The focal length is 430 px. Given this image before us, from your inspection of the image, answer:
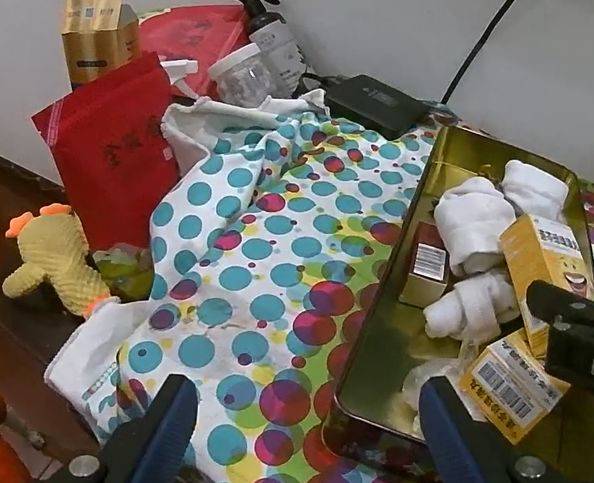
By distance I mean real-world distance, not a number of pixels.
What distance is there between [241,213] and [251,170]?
0.05 meters

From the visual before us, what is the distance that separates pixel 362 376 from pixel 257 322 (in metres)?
0.08

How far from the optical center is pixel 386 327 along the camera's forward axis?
0.928 feet

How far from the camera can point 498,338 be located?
261mm

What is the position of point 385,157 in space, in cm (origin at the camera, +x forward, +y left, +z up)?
(44.9, -9.6, 9.2)

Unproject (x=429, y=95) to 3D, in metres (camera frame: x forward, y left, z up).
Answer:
(0.535, -0.179, 0.201)

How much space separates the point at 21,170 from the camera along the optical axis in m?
1.39

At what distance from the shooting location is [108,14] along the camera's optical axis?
0.40 meters

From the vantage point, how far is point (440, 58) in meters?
0.49

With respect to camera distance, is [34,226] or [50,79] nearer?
[34,226]

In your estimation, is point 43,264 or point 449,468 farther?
point 43,264

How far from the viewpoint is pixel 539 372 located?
20.1 centimetres

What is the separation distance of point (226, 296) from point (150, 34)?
44.6cm

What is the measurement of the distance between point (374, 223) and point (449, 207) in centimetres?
9.7

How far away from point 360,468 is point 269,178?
0.30 metres

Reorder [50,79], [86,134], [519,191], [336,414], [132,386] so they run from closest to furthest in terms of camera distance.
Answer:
1. [336,414]
2. [132,386]
3. [519,191]
4. [86,134]
5. [50,79]

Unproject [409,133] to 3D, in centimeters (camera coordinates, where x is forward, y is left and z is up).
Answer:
(48.7, -13.5, 13.1)

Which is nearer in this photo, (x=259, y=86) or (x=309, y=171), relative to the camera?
(x=309, y=171)

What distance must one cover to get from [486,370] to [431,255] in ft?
0.35

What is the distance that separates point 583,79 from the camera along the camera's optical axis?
405 mm

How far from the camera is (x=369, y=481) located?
209mm

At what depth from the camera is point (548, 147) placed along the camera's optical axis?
484mm

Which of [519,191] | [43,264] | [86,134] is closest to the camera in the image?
[519,191]
